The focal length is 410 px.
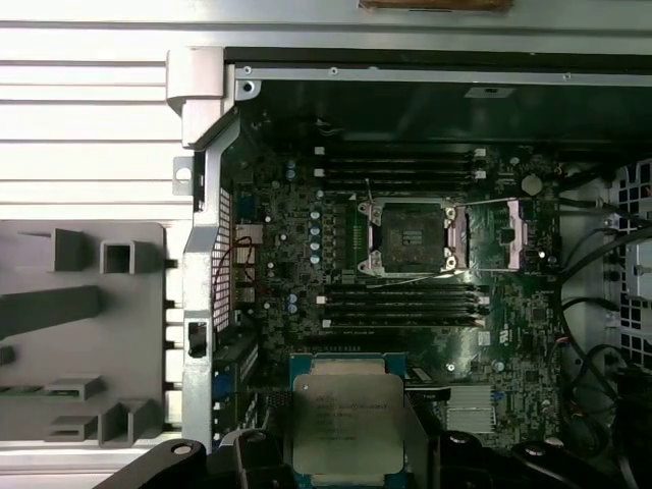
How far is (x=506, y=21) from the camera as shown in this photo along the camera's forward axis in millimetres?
411

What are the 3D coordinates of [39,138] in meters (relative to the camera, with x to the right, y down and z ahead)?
(-0.283, -0.110, 0.397)

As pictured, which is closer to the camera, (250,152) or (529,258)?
(250,152)

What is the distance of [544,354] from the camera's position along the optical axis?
0.381 metres

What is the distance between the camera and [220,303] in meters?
0.307

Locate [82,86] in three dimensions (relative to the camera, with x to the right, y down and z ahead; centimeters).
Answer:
(-24.2, -16.2, 40.0)

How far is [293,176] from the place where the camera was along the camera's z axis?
0.374 meters

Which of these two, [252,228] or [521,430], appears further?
[521,430]

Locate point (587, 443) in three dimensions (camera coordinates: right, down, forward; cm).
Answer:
(24.6, 18.2, 37.3)

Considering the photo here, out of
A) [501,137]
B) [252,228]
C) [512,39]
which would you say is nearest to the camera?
[252,228]

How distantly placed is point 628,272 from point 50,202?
1.697 feet

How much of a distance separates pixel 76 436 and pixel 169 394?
83 millimetres

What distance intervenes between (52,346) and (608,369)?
21.36 inches

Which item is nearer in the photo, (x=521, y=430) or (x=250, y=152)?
(x=250, y=152)

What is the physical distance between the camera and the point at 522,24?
0.412m

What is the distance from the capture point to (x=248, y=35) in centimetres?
40.5

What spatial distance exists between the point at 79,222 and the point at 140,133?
105mm

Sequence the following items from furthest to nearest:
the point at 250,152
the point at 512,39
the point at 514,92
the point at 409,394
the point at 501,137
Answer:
the point at 512,39
the point at 501,137
the point at 250,152
the point at 514,92
the point at 409,394

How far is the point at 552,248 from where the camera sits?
0.384m

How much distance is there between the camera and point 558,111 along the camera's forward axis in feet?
0.958

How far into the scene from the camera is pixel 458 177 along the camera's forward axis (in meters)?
0.380

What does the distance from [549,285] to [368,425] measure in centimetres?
30.6

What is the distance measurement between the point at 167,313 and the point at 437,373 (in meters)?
0.265
